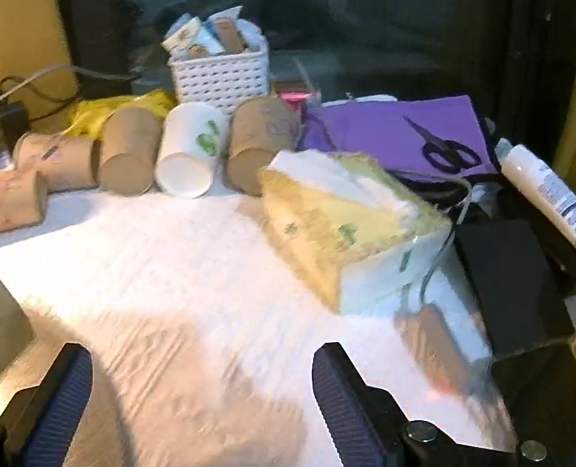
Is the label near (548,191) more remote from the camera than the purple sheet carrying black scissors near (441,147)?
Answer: no
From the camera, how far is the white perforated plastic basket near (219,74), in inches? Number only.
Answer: 15.7
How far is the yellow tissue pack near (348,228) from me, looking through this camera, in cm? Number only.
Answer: 25.2
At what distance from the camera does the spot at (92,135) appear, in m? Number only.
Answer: 0.414
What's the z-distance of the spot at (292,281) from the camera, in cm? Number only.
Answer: 29.2
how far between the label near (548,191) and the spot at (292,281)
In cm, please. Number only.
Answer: 22.2
